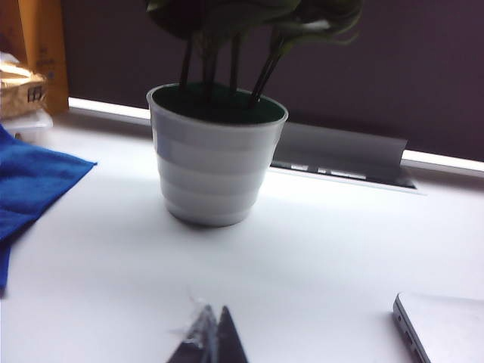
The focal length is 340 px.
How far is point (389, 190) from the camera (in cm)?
56.2
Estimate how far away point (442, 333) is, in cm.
27.9
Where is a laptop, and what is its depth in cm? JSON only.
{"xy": [442, 328], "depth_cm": 28.5}
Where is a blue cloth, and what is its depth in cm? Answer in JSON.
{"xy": [38, 174], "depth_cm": 43.8}
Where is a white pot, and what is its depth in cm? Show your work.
Pixel: (212, 164)
Edge pixels: (155, 150), (268, 166)
Size in the image = sqrt((268 - 155)^2 + (166 - 150)^2) = 114 px
Physical size: about 12.5 cm
Distance from the camera = focal length * physical size / size in the image = 340 * 12.5 / 114 = 37.3 cm
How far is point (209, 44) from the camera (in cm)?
32.2
